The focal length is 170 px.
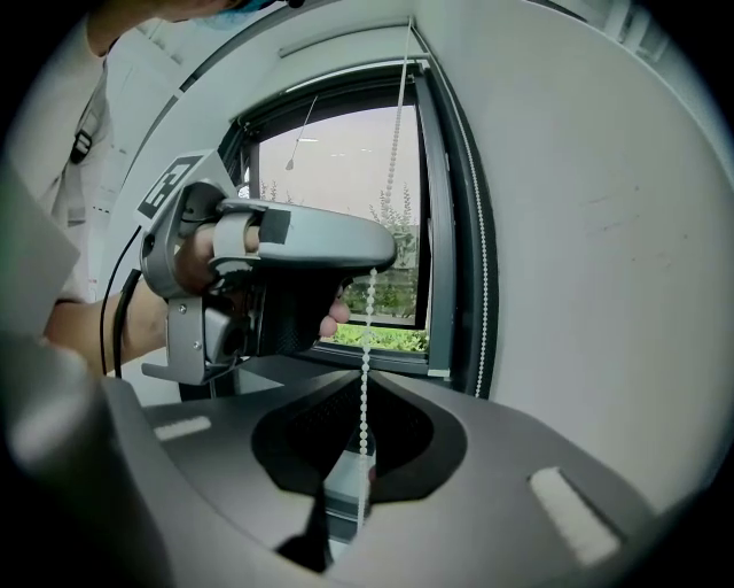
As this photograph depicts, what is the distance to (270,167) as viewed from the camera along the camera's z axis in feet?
1.734

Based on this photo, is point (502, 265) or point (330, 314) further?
point (502, 265)

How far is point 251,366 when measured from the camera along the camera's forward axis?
32.1 centimetres

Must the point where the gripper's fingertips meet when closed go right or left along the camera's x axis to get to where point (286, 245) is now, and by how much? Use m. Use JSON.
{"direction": "left", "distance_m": 0.033}

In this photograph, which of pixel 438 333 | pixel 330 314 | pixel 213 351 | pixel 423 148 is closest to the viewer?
pixel 213 351

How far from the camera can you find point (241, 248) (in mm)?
77

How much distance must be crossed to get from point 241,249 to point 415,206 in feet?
1.610

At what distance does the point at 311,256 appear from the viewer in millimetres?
83

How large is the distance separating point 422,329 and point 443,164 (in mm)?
484

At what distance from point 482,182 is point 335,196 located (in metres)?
0.440

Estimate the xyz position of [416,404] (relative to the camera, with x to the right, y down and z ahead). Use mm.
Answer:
(21, 50, 66)

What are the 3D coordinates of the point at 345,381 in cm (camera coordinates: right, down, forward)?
(-1.3, 5.0, 8.9)

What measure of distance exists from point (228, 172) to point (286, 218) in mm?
718

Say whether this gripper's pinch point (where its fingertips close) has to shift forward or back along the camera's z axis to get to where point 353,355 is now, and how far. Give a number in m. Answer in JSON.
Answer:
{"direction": "forward", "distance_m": 0.165}

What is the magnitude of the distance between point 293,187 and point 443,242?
563 millimetres

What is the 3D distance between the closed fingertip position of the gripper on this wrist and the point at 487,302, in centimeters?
18.2

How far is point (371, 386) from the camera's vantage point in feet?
0.318

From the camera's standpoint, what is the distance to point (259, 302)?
12.1 centimetres

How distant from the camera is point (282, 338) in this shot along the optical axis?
0.126m

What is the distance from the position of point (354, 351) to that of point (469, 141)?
0.404m

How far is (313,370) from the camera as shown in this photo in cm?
28.9

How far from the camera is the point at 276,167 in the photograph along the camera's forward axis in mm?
524

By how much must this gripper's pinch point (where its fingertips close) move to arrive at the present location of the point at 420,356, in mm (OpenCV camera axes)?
(90, 53, 157)

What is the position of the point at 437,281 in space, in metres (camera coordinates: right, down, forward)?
(0.102, -0.013, 0.247)

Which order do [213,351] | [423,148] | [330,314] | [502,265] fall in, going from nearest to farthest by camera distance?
[213,351] < [330,314] < [502,265] < [423,148]

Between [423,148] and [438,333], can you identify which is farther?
[423,148]

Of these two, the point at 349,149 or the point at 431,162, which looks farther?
the point at 349,149
